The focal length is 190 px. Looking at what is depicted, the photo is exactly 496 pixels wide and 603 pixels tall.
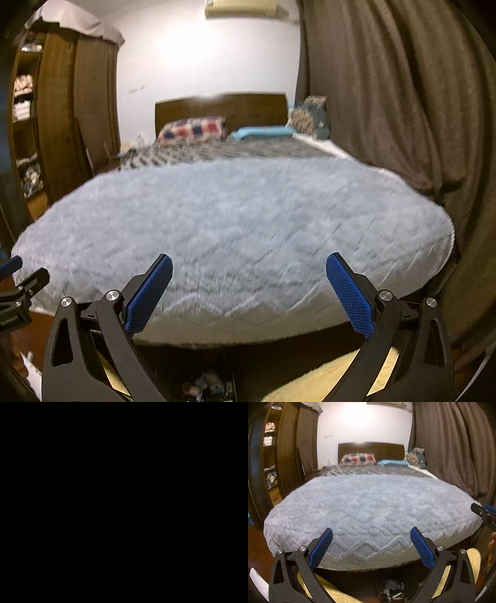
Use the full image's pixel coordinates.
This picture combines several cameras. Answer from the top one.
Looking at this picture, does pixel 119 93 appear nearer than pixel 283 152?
No

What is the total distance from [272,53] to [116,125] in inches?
78.89

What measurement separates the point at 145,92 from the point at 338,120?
201.7 centimetres

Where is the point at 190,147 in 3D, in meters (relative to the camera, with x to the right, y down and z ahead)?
(-0.473, -0.464, 1.472)

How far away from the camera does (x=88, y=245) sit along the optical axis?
12.25 inches

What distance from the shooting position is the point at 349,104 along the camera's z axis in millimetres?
1006

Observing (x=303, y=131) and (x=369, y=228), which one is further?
(x=303, y=131)

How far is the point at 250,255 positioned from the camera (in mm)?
302

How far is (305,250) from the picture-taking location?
0.309 metres

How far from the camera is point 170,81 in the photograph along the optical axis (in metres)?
1.678

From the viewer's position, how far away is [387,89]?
683 millimetres

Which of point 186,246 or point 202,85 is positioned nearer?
point 186,246

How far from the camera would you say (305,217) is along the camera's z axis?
399mm

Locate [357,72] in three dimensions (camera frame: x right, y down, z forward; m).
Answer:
(0.673, -0.802, 0.821)

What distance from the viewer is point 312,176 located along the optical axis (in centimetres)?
65.3

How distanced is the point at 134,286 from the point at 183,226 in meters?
0.323

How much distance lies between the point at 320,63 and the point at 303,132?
74.4cm
